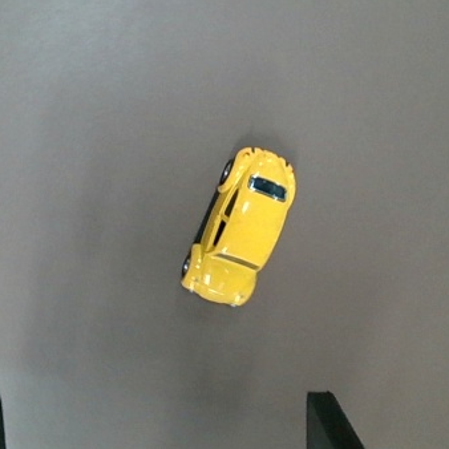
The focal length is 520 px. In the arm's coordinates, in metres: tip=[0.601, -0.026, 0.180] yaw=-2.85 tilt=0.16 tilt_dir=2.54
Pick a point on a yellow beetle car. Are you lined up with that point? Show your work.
Yellow beetle car: at (238, 233)
Spot straight below the gripper: (143, 233)
Error right in the picture ≈ 0.059 m
Error up in the picture ≈ 0.005 m
Picture right, in the arm's axes = (cos(yaw), sin(yaw)) = (cos(-2.85), sin(-2.85)) = (-0.958, -0.287)
Picture up, in the arm's axes = (-sin(yaw), cos(yaw)) = (0.287, -0.958)
Move = error right × picture right + error up × picture up = 0.059 × (-0.958, -0.287) + 0.005 × (0.287, -0.958) = (-0.055, -0.022) m
Target = tip + move = (0.601, -0.026) + (-0.055, -0.022) = (0.546, -0.048) m
Distance to move = √((-0.055)² + (-0.022)²) = 0.059 m
Lined up (within 0.02 m)? 0.059 ≥ 0.02, so no
